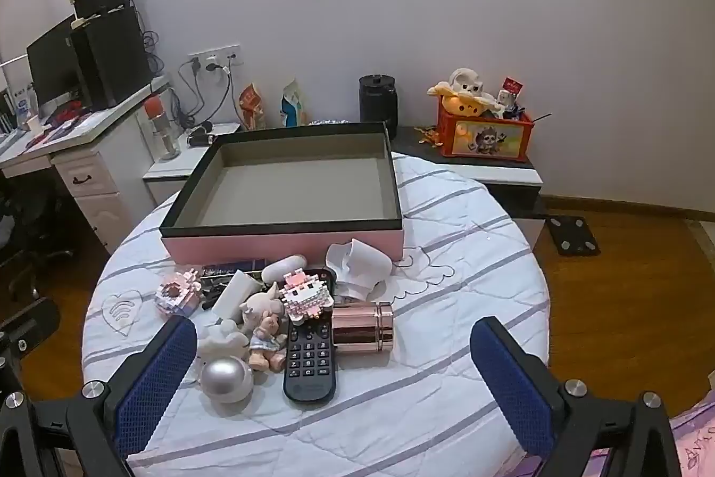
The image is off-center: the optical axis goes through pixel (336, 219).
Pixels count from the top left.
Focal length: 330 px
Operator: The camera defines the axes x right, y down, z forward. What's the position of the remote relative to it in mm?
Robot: (-19, 122, 263)
